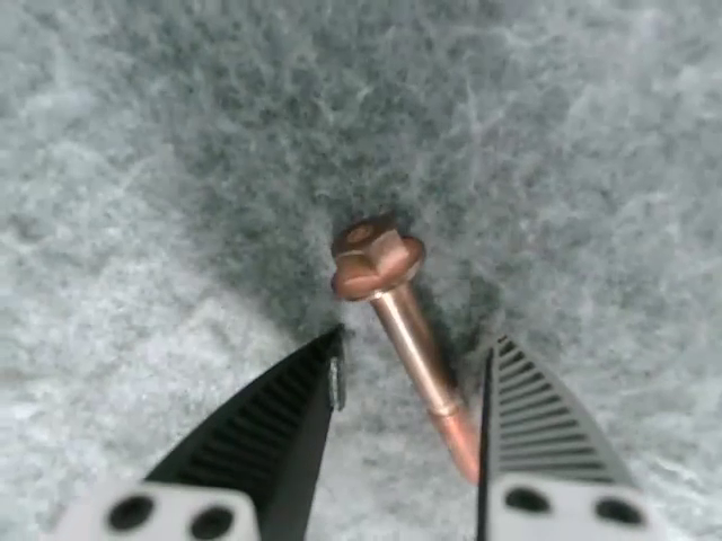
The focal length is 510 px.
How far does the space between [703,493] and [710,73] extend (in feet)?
0.358

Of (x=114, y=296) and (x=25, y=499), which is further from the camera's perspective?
(x=25, y=499)

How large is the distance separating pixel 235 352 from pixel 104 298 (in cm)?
3.1

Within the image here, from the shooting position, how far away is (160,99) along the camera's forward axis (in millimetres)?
99

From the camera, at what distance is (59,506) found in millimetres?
138

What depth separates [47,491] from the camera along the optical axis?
0.136 metres

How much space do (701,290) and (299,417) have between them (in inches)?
3.68

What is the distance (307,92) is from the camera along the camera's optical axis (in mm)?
99

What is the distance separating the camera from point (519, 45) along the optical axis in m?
0.096

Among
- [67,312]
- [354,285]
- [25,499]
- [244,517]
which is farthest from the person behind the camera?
[25,499]

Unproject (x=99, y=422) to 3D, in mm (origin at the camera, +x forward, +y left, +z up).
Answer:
(127, 65, -38)

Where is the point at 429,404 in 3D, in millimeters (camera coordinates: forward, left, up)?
(111, -15, -29)

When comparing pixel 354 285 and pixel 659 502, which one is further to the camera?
pixel 659 502

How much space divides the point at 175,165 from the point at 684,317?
0.118m

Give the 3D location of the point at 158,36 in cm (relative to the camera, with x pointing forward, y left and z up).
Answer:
(9.5, 3.8, 4.3)

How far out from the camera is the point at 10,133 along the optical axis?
101 mm

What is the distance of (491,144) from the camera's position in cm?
10.3

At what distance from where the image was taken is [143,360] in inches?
4.75

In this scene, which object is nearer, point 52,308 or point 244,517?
point 244,517

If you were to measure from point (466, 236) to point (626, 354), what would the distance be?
5.0cm

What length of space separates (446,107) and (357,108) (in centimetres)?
1.8

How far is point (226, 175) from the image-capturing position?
4.12 inches

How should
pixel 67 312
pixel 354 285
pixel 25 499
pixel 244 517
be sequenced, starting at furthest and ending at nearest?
pixel 25 499 > pixel 67 312 > pixel 354 285 > pixel 244 517
